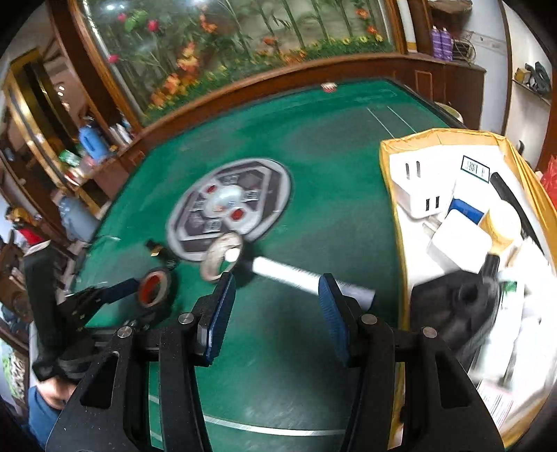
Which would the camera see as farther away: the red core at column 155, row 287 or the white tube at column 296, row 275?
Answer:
red core
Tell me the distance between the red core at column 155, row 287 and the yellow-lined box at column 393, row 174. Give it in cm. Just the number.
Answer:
27.1
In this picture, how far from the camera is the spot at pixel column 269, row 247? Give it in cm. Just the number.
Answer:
21.3
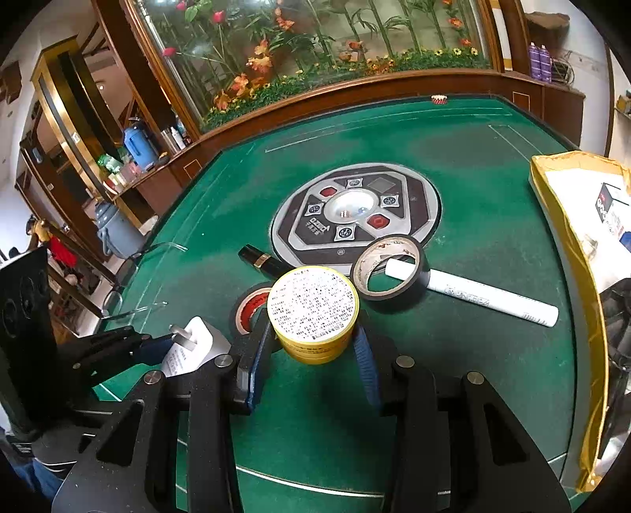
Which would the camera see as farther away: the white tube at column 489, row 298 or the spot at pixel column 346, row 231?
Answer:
spot at pixel column 346, row 231
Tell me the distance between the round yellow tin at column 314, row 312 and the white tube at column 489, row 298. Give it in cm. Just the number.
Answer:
12.4
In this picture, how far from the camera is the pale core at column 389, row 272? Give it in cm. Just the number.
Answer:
17.6
